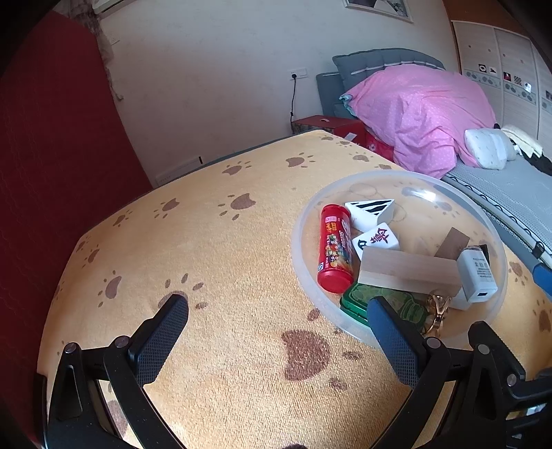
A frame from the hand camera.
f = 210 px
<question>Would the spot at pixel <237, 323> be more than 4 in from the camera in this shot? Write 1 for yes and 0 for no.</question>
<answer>1</answer>
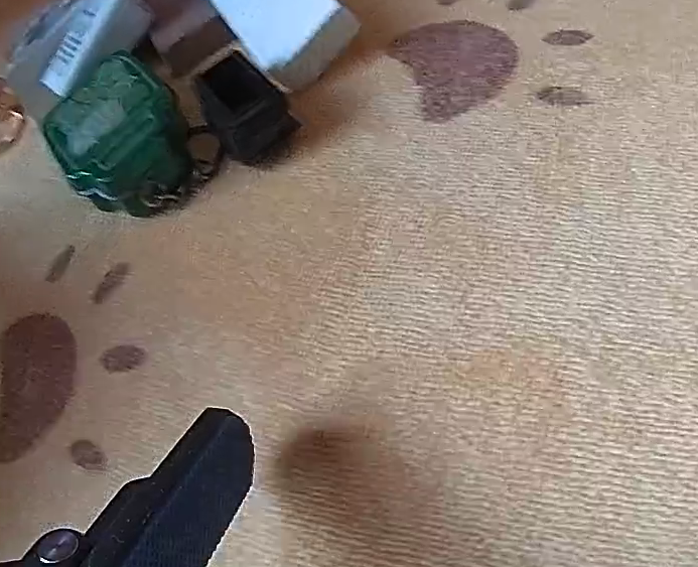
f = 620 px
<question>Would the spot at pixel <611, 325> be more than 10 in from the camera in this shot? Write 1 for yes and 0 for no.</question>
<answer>0</answer>
